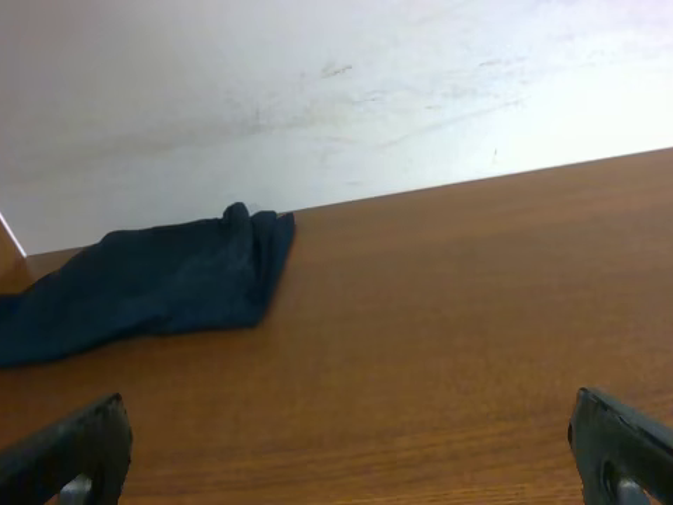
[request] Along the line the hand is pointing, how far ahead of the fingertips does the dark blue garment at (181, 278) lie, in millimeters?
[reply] 354 mm.
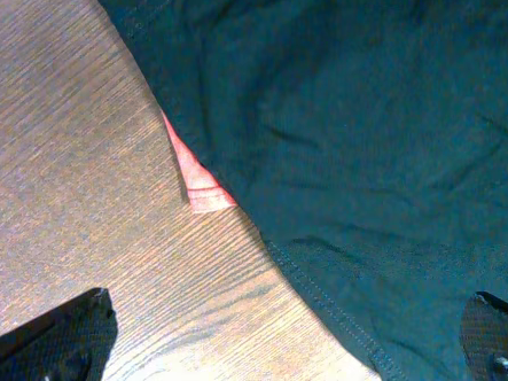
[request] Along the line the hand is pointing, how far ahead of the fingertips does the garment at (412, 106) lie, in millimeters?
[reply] 158 mm.
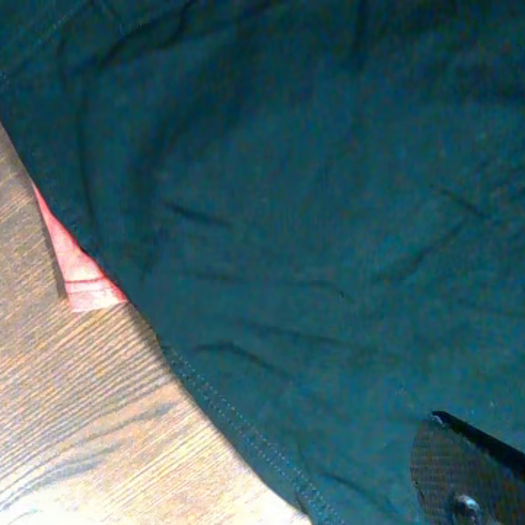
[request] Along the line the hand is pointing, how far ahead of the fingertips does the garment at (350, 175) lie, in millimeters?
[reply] 158 mm.
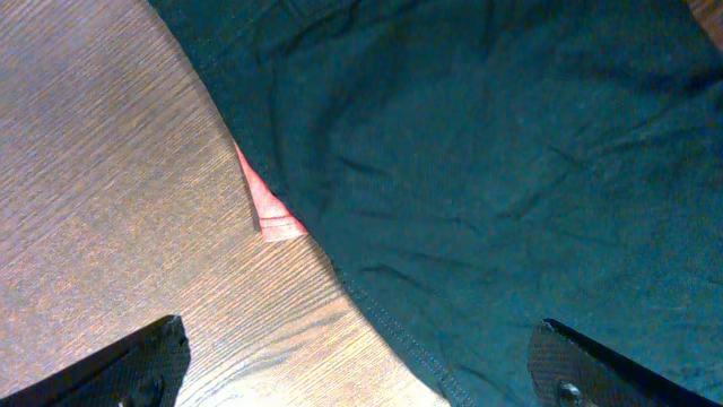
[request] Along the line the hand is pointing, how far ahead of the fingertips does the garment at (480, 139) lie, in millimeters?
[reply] 158 mm.
